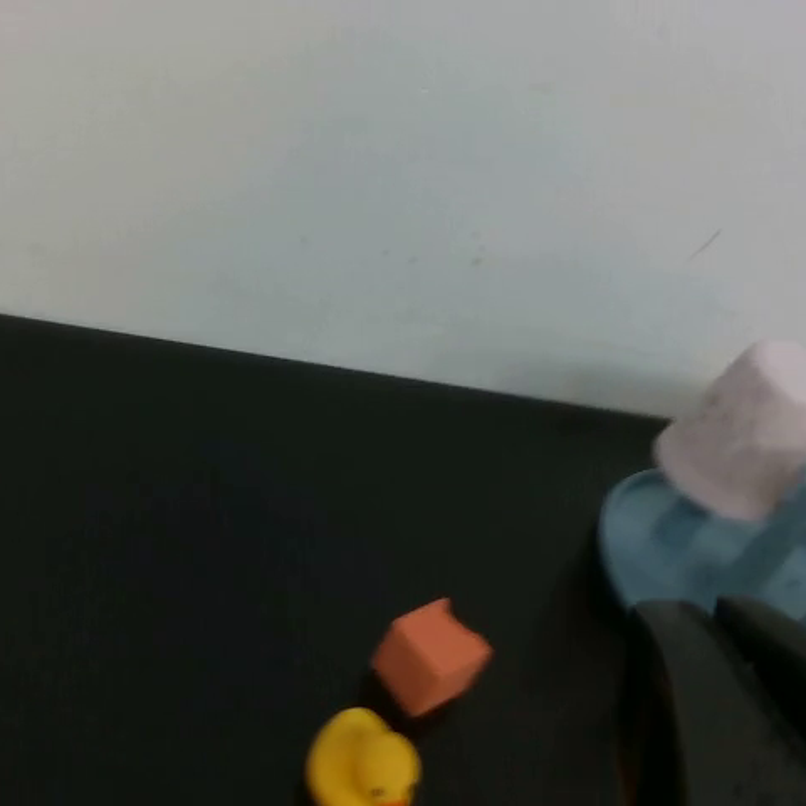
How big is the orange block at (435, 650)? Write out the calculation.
Physical size ≈ 5.2 cm
Endpoints: (391, 691), (462, 625)
Size in the image = √((462 − 391)² + (691 − 625)²) = 97 px
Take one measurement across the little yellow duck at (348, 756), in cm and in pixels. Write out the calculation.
Physical size ≈ 5.0 cm
Endpoints: (308, 756), (417, 756)
Size in the image = 417 − 308 = 109 px
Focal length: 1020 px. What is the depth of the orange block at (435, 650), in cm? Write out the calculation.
Depth = focal length × physical size ÷ size in the image = 1020 × 5.2 ÷ 97 = 54.7 cm
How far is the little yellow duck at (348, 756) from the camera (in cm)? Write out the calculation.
Depth = focal length × physical size ÷ size in the image = 1020 × 5.0 ÷ 109 = 46.8 cm
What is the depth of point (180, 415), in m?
0.645
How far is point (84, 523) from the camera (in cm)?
55.5
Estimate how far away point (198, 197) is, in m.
0.616
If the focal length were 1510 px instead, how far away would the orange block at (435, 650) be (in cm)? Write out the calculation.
Depth = focal length × physical size ÷ size in the image = 1510 × 5.2 ÷ 97 = 80.9 cm
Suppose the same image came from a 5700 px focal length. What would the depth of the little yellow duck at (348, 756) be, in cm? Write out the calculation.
Depth = focal length × physical size ÷ size in the image = 5700 × 5.0 ÷ 109 = 261.5 cm
